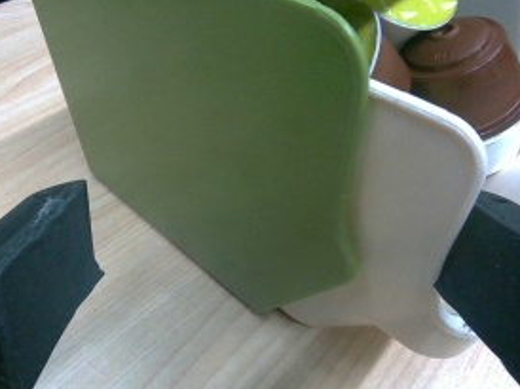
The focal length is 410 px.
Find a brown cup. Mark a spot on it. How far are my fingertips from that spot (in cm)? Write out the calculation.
Where the fingertips would meet: at (259, 219), depth ≈ 11.4 cm
Brown cup: at (471, 78), depth ≈ 15.1 cm
Forward = object depth - fingertip depth = 15.1 - 11.4 = 3.7 cm
Right of the fingertips ≈ 8.2 cm
Down from the fingertips ≈ -4.9 cm
Straight-line distance = √(forward² + right² + down²) = √(3.7² + 8.2² + (-4.9)²) = 10.2 cm
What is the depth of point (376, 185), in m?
0.081
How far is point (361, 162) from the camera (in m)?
0.083
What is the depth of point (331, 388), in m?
0.151
